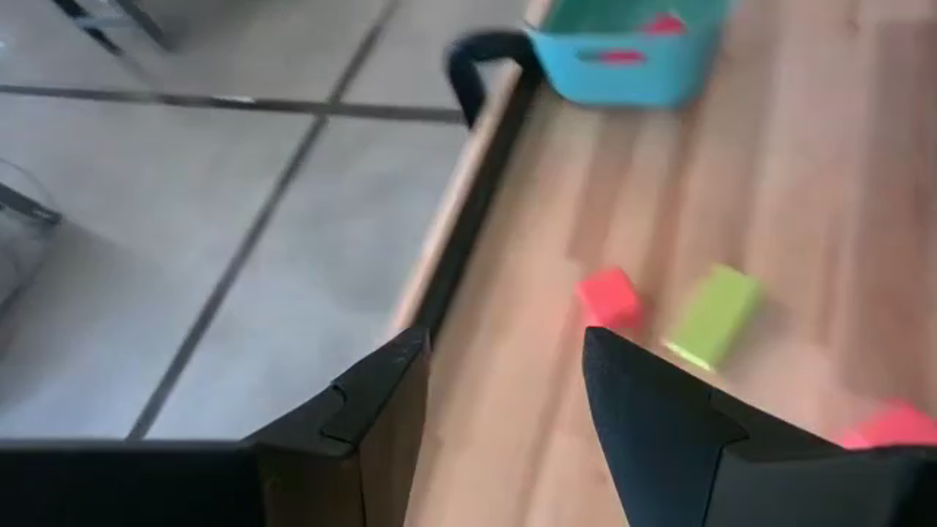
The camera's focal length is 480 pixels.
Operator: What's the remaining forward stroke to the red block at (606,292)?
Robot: 17.0 cm
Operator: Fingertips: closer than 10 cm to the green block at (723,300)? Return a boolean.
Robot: False
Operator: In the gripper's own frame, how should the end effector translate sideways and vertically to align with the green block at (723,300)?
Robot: Right: 13.8 cm, down: 5.8 cm
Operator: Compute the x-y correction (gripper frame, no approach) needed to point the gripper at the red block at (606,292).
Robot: Right: 7.2 cm, down: 5.7 cm
